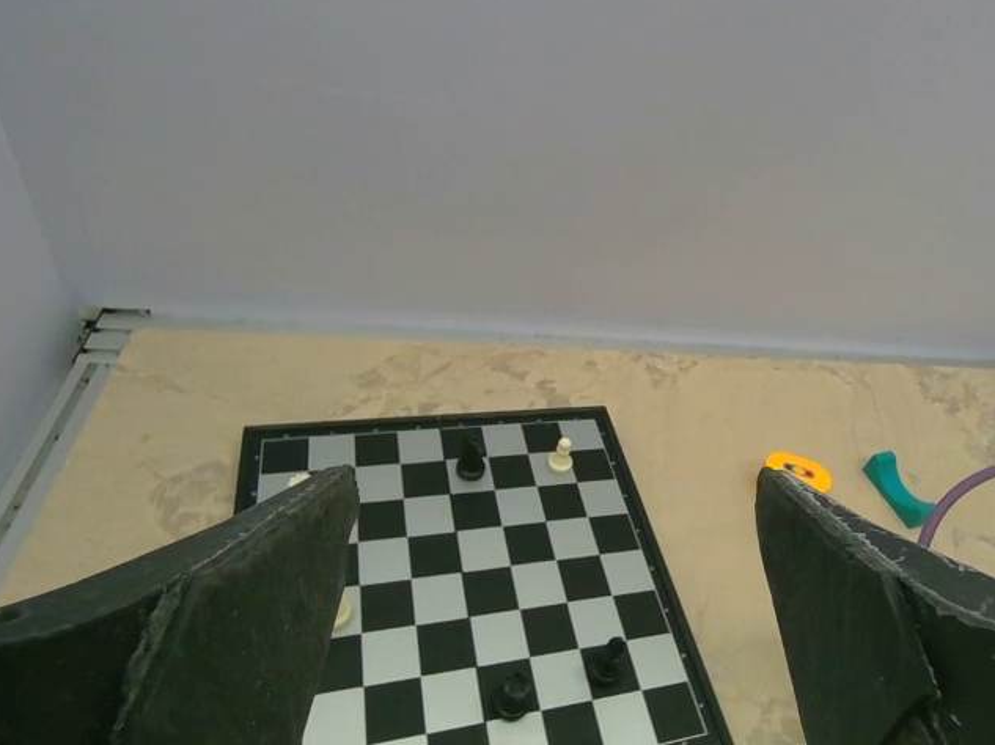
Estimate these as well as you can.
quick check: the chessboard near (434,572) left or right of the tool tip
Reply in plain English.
The chessboard near (434,572)? left.
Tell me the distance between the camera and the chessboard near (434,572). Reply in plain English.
The depth is 488 millimeters.
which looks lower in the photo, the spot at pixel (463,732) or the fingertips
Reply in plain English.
The spot at pixel (463,732) is lower in the photo.
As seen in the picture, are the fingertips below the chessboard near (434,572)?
No.
